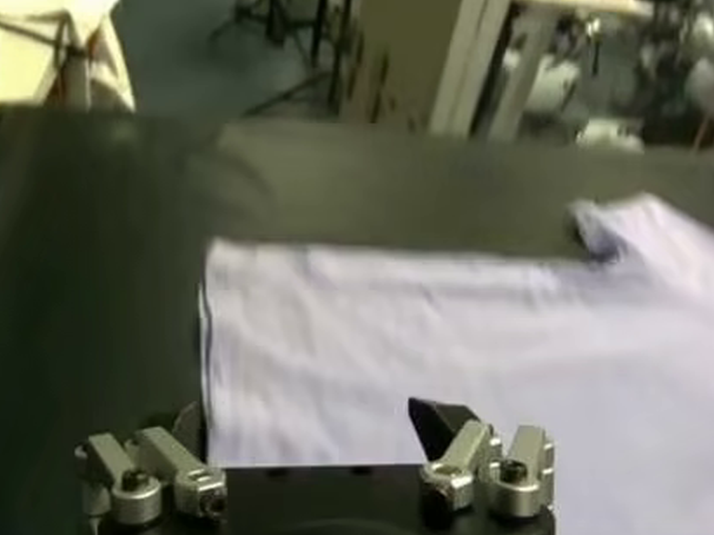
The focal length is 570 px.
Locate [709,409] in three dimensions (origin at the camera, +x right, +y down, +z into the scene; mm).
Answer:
(225, 91, 395)

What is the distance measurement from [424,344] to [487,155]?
0.316 metres

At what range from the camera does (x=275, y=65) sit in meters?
2.990

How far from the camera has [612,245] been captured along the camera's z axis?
52.5 centimetres

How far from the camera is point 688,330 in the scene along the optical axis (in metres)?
0.461

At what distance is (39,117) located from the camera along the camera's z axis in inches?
20.21

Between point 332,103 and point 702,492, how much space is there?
2343 mm

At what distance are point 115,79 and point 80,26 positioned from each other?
0.305 metres

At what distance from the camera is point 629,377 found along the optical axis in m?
0.401

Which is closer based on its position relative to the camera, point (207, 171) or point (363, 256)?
point (363, 256)

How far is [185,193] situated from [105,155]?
0.296ft

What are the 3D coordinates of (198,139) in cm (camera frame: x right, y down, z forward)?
(-15.3, -12.3, 53.8)

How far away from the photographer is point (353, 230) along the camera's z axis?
47.5 centimetres

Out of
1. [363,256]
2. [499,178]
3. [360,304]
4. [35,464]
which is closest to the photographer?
[35,464]

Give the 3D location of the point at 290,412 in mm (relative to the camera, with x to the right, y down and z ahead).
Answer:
(-38, 82, 318)

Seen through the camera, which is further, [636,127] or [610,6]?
[636,127]

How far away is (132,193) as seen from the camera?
449 millimetres

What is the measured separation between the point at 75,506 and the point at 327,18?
136.33 inches

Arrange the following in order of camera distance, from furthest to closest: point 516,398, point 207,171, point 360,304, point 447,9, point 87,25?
point 447,9 > point 87,25 > point 207,171 > point 360,304 > point 516,398

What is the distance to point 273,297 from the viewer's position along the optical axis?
1.274 ft

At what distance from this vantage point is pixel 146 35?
298.9 cm

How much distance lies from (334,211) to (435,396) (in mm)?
202
